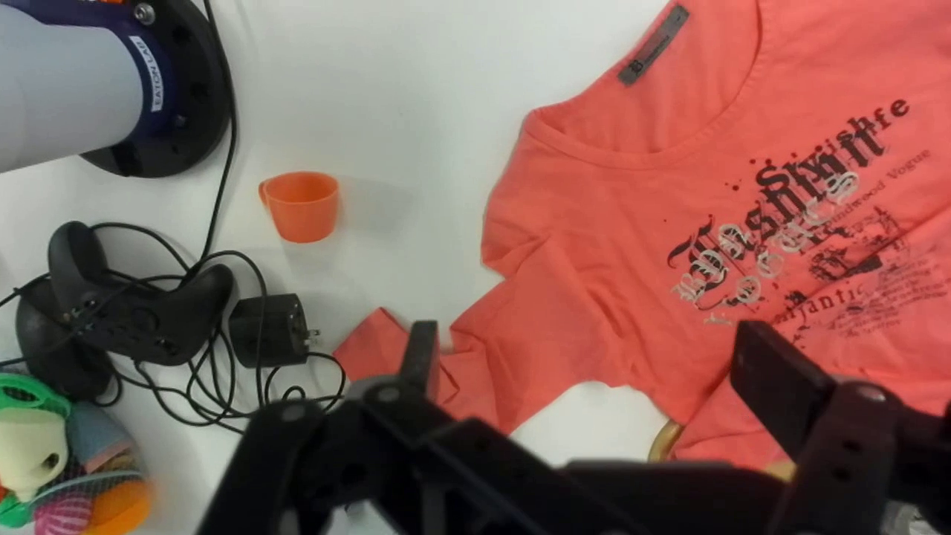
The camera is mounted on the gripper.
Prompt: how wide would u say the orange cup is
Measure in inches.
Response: 2.1

